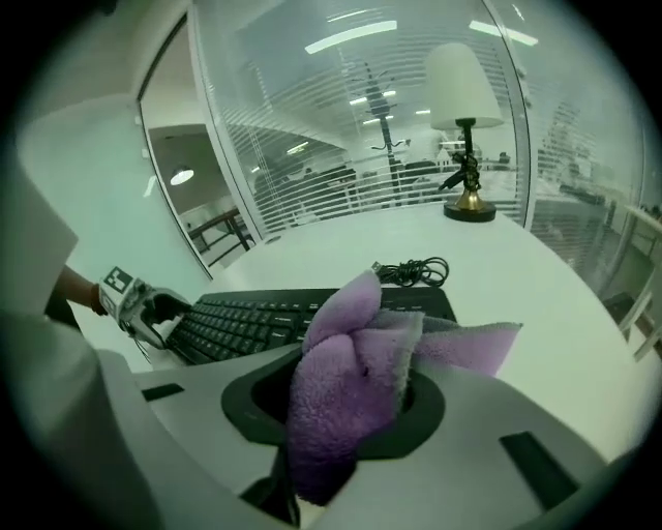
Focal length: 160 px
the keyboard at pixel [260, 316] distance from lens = 18.2 centimetres.
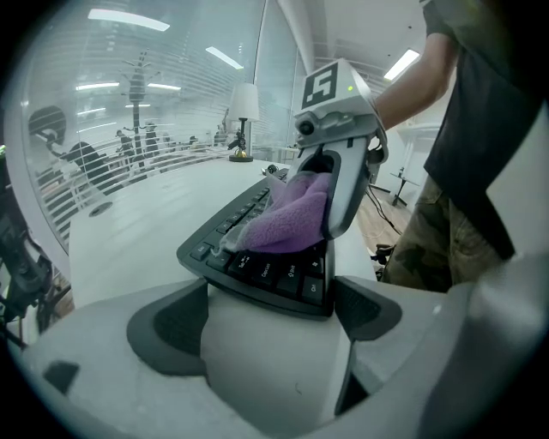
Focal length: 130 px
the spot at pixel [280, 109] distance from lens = 111.0 centimetres.
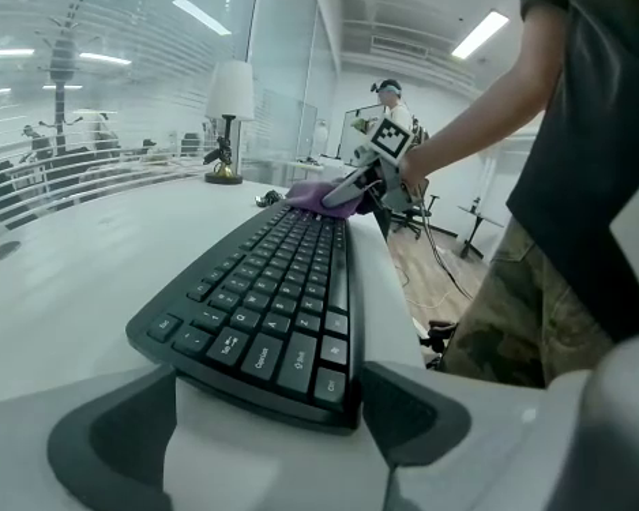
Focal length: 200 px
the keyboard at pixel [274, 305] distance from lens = 13.0 centimetres.
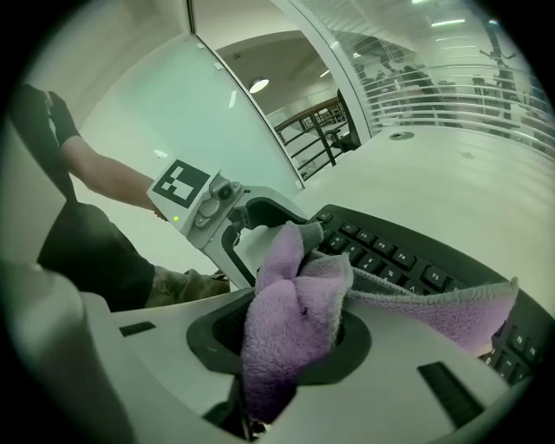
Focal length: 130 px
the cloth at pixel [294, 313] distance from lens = 6.9 centimetres.
